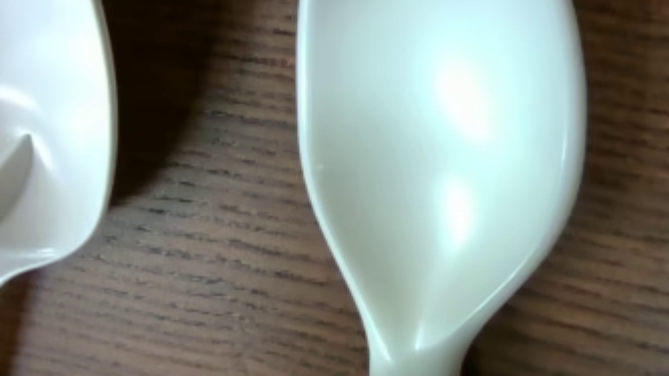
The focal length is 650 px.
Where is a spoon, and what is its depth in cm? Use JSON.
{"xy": [440, 75], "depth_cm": 7.3}
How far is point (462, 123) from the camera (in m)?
0.07
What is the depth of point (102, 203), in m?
0.08
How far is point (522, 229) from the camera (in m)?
0.08
